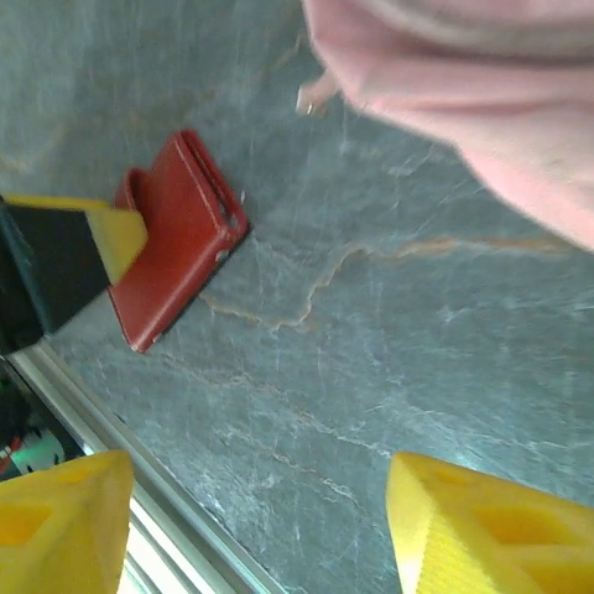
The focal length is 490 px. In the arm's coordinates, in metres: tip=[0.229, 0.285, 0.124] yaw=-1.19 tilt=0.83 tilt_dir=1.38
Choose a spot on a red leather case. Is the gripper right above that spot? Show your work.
Red leather case: at (196, 219)
Spot straight below the gripper: (462, 383)
Offset right in the picture ≈ -0.122 m
Offset up in the picture ≈ 0.065 m
Picture right, in the arm's axes = (cos(yaw), sin(yaw)) = (cos(-1.19), sin(-1.19)) = (0.372, -0.928)
Picture up, in the arm's axes = (-sin(yaw), cos(yaw)) = (0.928, 0.372)
Move = offset right · picture right + offset up · picture up = -0.122 · (0.372, -0.928) + 0.065 · (0.928, 0.372) = (0.015, 0.137) m
Goal = tip + move = (0.229, 0.285) + (0.015, 0.137) = (0.244, 0.422) m
Length of the move = √(0.015² + 0.137²) = 0.138 m
Lined up (within 0.02 m)? 0.138 ≥ 0.02, so no
